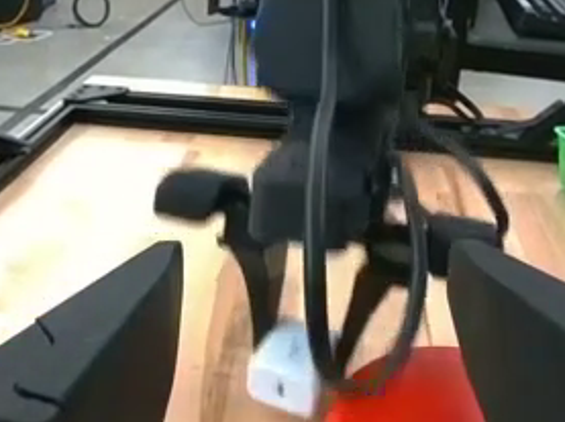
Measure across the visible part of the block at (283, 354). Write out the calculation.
Actual size ≈ 4.7 cm
Endpoints: (283, 321), (283, 410)
Size in pixels = 410 − 321 = 89 px
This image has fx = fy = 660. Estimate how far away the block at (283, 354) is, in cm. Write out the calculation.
Depth = focal length × actual size / size in pixels = 660 × 4.7 / 89 = 34.9 cm
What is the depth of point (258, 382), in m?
0.348
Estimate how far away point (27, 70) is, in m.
3.516
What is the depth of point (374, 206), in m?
0.311
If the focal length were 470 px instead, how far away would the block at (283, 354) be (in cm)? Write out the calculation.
Depth = focal length × actual size / size in pixels = 470 × 4.7 / 89 = 24.8 cm
